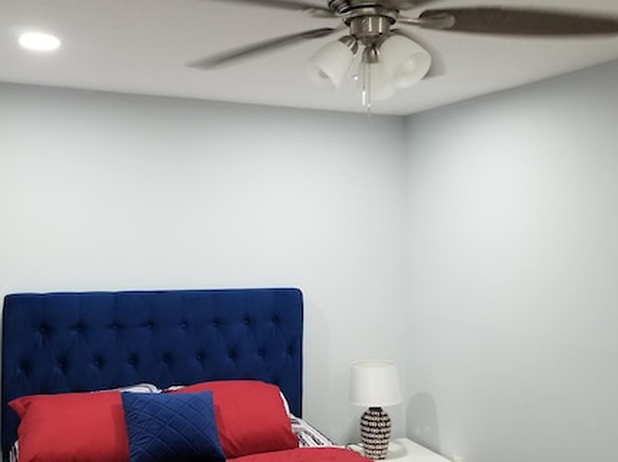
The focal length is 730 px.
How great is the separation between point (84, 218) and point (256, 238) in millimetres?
919

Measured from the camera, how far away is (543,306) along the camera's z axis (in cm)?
336

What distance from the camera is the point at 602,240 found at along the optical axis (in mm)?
3067

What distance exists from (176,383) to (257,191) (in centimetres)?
110

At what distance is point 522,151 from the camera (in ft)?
11.5

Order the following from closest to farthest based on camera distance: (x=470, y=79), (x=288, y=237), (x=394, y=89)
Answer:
(x=394, y=89)
(x=470, y=79)
(x=288, y=237)

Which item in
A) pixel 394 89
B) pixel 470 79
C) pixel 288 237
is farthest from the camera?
pixel 288 237

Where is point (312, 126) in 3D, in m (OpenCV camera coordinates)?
(0.02, -0.59, 4.12)

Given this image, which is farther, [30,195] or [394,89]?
[30,195]

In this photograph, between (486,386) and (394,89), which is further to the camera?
(486,386)

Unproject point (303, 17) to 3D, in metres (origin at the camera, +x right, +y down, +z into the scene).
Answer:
(-0.02, -0.69, 2.38)

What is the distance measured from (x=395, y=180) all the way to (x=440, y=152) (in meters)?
0.37

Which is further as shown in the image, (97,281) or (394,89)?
(97,281)

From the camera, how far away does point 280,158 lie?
4.04 meters

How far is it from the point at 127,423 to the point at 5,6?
5.60 ft

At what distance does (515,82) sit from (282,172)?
4.30ft

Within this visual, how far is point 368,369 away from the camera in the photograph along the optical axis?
3.83 metres

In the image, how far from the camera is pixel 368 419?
12.5 ft

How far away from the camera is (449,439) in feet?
13.0

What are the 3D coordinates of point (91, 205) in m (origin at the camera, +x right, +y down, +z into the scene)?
(-1.08, -0.13, 3.61)

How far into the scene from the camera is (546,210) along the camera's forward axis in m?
3.36

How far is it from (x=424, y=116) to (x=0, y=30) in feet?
7.96

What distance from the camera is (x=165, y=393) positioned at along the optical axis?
3.19 m
